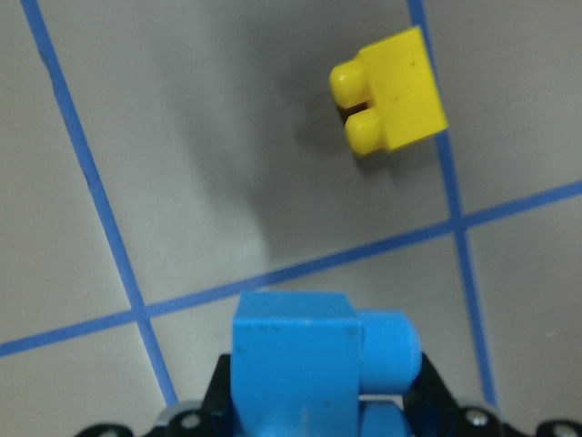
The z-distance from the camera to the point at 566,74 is 27.7 centimeters.
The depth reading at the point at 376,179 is 28.9 centimeters.
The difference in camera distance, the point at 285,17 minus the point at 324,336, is 15.1 centimeters.
